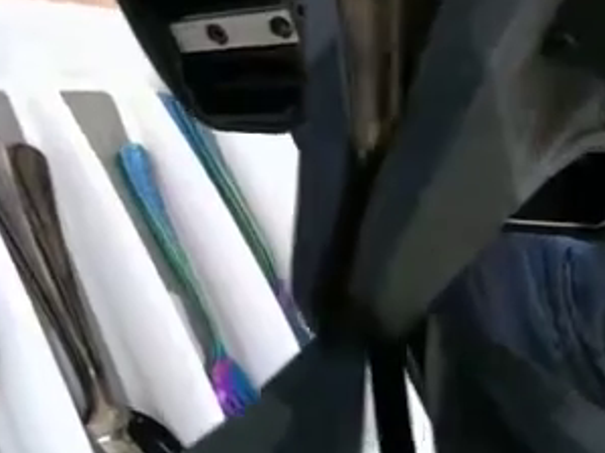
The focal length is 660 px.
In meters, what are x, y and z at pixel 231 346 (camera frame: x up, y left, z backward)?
(-0.063, 0.037, -0.344)

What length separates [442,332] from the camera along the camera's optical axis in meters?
0.09

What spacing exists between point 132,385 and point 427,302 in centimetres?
23.3

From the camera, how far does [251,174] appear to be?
1.317 ft

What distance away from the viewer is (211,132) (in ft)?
1.35

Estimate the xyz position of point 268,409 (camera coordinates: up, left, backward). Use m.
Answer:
(-0.019, 0.004, -0.070)

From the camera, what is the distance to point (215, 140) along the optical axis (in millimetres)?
412

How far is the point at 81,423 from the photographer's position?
0.875 ft

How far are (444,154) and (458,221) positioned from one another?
1.1 centimetres

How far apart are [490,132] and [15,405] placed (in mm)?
227

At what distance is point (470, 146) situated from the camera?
9.5 cm

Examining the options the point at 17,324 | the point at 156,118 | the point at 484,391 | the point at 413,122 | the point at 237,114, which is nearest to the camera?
the point at 484,391

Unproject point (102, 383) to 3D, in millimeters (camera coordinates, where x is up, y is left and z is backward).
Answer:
(-69, 88, -292)

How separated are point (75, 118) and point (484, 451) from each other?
0.33m

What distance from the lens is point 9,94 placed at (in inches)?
13.07

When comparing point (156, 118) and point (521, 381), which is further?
point (156, 118)

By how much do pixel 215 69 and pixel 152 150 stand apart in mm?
195

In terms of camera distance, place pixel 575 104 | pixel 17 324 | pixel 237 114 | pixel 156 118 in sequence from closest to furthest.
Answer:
pixel 575 104, pixel 237 114, pixel 17 324, pixel 156 118

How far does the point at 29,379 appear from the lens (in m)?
0.25

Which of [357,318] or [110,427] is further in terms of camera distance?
[110,427]

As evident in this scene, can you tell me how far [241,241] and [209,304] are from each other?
1.48 inches

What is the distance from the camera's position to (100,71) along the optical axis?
0.37 meters

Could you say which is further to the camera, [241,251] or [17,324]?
[241,251]
